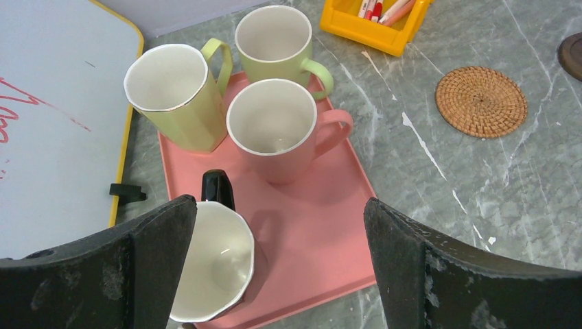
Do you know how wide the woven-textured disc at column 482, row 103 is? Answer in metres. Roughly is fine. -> Approximately 0.11m.
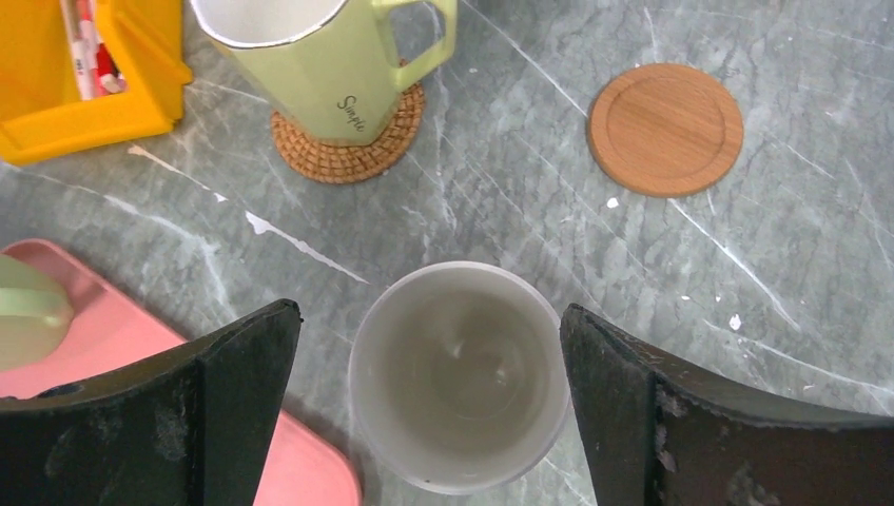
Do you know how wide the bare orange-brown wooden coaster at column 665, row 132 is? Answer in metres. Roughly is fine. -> Approximately 0.09m.
